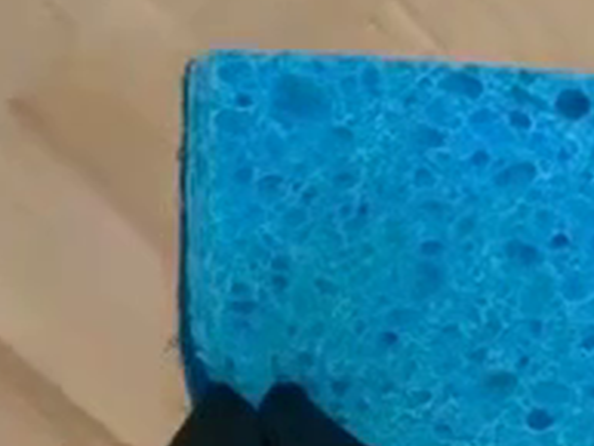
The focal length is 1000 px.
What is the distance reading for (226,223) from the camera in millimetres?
110

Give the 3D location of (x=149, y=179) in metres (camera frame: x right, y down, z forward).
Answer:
(-0.040, -0.011, 0.263)

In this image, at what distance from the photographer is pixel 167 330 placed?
0.273 m

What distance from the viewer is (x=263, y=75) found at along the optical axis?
0.111m

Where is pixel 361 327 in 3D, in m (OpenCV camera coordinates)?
(0.007, 0.012, 0.113)

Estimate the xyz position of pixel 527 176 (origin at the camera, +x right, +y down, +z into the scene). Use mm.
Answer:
(26, -5, 119)

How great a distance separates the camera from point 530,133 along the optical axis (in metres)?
0.119

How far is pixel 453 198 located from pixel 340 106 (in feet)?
0.055

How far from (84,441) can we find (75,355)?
0.084 feet

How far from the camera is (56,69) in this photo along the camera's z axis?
9.83 inches

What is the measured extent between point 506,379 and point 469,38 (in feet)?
0.590

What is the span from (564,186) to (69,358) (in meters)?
0.178

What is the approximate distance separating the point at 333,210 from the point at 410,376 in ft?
0.068

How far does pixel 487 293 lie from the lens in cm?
11.7

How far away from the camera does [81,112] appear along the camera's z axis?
9.99 inches

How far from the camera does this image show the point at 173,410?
279 mm

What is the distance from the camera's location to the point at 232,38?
0.262 metres

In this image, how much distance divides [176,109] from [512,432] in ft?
0.546
